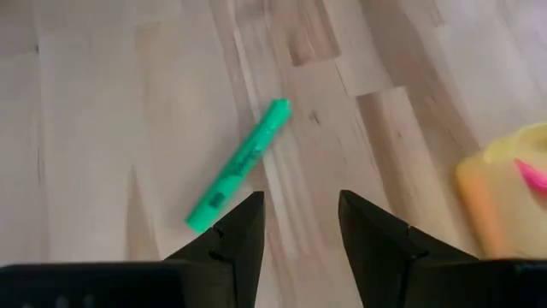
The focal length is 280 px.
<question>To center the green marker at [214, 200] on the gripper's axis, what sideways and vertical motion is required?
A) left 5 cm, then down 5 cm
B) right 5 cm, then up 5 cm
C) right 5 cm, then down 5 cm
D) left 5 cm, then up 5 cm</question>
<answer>A</answer>
